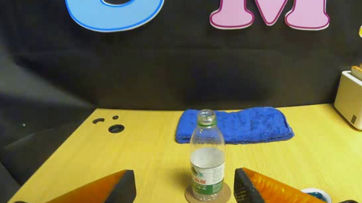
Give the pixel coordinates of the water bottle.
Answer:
(206, 158)

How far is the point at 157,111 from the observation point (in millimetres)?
764

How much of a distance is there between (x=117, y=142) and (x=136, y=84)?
20.9 centimetres

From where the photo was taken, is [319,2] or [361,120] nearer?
[319,2]

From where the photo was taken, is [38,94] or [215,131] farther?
[38,94]

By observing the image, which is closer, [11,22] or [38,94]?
[11,22]

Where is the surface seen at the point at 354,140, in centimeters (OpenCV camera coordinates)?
(52.7, 15.7, 49.1)

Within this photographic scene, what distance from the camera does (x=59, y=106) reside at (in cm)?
72.1

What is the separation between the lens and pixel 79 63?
1.998ft

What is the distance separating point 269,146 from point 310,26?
402 millimetres

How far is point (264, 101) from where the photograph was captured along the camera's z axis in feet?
2.247

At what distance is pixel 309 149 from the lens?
0.507 m

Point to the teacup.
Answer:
[317, 195]

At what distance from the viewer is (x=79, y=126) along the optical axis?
756 millimetres

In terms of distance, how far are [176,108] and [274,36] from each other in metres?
0.412

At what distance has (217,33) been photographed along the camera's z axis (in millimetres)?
526

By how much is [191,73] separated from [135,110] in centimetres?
28.2

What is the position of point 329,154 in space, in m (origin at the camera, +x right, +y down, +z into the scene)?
(0.398, 0.181, 0.465)

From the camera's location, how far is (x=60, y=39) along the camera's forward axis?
55.3cm
